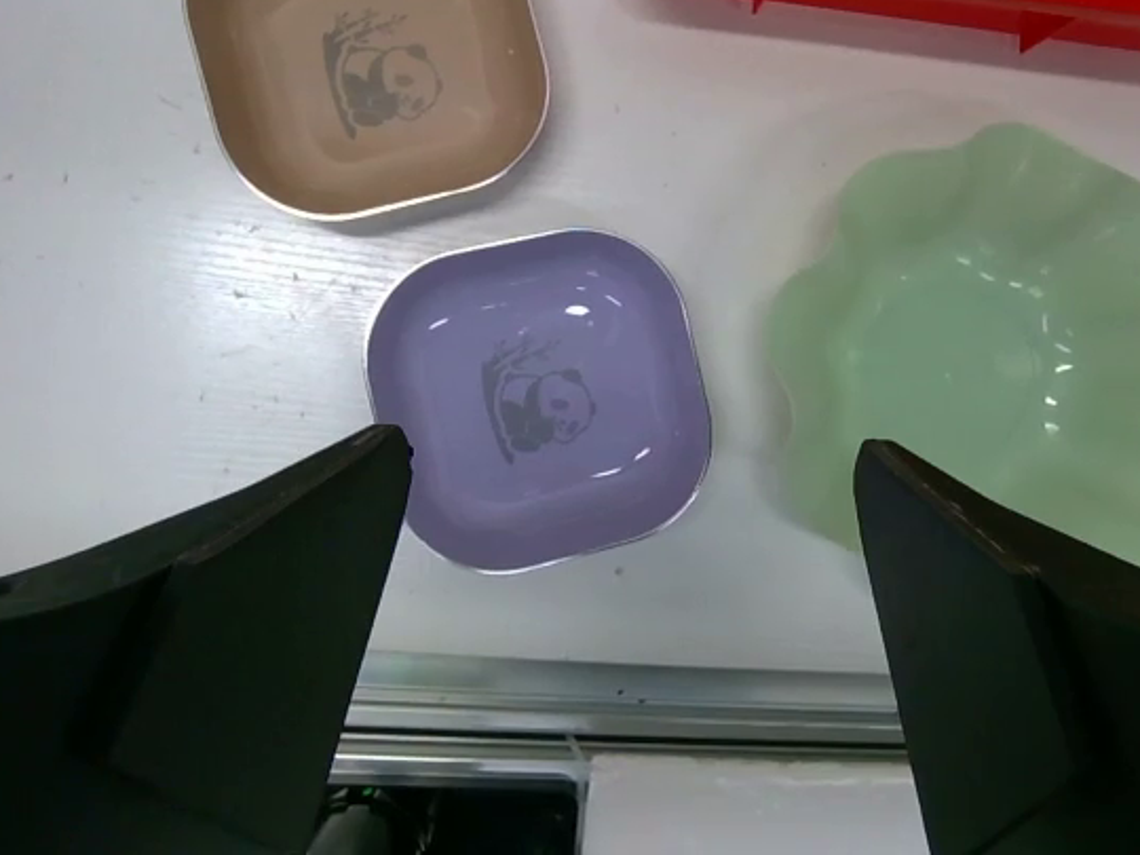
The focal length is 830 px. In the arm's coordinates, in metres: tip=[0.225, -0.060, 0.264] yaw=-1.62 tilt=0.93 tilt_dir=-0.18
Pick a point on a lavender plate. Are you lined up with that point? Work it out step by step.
Lavender plate: at (539, 402)
Going straight down, the gripper lands at: (560, 410)
Gap right in the picture: about -0.010 m
Gap up in the picture: about 0.004 m
Picture right, in the arm's axes = (cos(yaw), sin(yaw)) = (cos(-1.62), sin(-1.62)) = (-0.049, -0.999)
Picture up, in the arm's axes = (-sin(yaw), cos(yaw)) = (0.999, -0.049)
Move = gap right * picture right + gap up * picture up = -0.010 * (-0.049, -0.999) + 0.004 * (0.999, -0.049) = (0.004, 0.010) m
Goal = tip + move = (0.225, -0.060) + (0.004, 0.010) = (0.229, -0.050) m
Length of the move = sqrt(0.004^2 + 0.010^2) = 0.011 m
Lined up (within 0.02 m)? 0.011 < 0.02, so yes
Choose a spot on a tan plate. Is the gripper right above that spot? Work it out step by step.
Tan plate: at (366, 43)
Going straight down, the gripper lands at: (560, 410)
Gap right in the picture: about -0.093 m
Gap up in the picture: about 0.171 m
Picture right, in the arm's axes = (cos(yaw), sin(yaw)) = (cos(-1.62), sin(-1.62)) = (-0.049, -0.999)
Picture up, in the arm's axes = (-sin(yaw), cos(yaw)) = (0.999, -0.049)
Move = gap right * picture right + gap up * picture up = -0.093 * (-0.049, -0.999) + 0.171 * (0.999, -0.049) = (0.175, 0.085) m
Goal = tip + move = (0.225, -0.060) + (0.175, 0.085) = (0.400, 0.025) m
Length of the move = sqrt(0.175^2 + 0.085^2) = 0.195 m
Lined up (within 0.02 m)? 0.195 >= 0.02, so no
